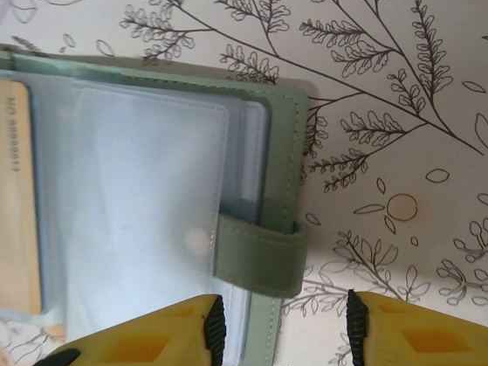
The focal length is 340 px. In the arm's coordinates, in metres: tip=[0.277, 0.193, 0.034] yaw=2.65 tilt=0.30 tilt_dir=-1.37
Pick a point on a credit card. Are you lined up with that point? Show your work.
Credit card: pixel (20, 274)
Going straight down, the gripper lands at: (292, 290)
Error right in the picture ≈ -0.102 m
Error up in the picture ≈ -0.005 m (as if seen from straight overhead; perspective puts the point's pixel above the landing spot)
Picture right, in the arm's axes = (cos(yaw), sin(yaw)) = (cos(2.65), sin(2.65)) = (-0.882, 0.472)
Picture up, in the arm's axes = (-sin(yaw), cos(yaw)) = (-0.472, -0.882)
Move = error right · picture right + error up · picture up = -0.102 · (-0.882, 0.472) + (-0.005) · (-0.472, -0.882) = (0.092, -0.044) m
Goal = tip + move = (0.277, 0.193) + (0.092, -0.044) = (0.369, 0.149) m
Distance to move = √(0.092² + (-0.044)²) = 0.102 m
Lined up (within 0.02 m)? 0.102 ≥ 0.02, so no
